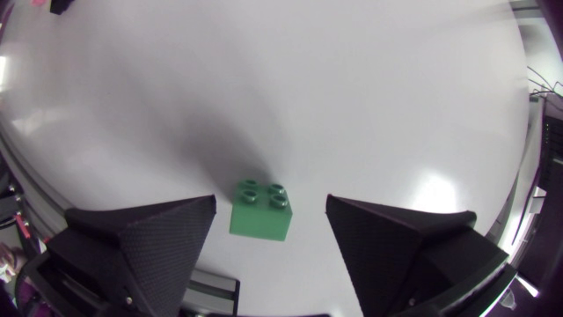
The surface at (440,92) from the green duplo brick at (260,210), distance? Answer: Approximately 6.7 inches.
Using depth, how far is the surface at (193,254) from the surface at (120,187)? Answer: Approximately 3.9 inches.
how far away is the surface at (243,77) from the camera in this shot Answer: Approximately 4.5 inches.
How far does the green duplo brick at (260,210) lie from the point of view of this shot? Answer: Approximately 3.8 inches.
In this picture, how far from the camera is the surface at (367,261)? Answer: Approximately 2.5 inches.
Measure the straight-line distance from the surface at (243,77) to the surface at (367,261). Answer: Approximately 4.5 inches.
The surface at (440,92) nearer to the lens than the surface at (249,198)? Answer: No.
